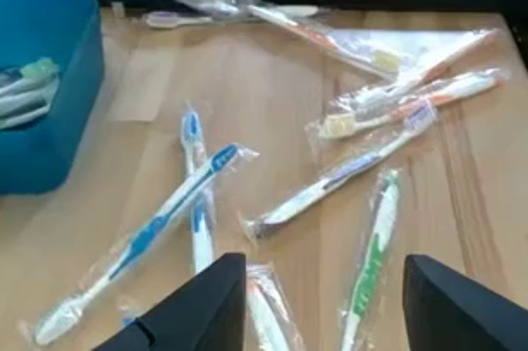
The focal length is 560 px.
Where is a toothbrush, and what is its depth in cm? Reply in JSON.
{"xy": [62, 319], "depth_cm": 33.3}
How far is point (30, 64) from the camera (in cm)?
49.6
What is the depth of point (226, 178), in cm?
42.0
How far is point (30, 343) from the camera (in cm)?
32.9
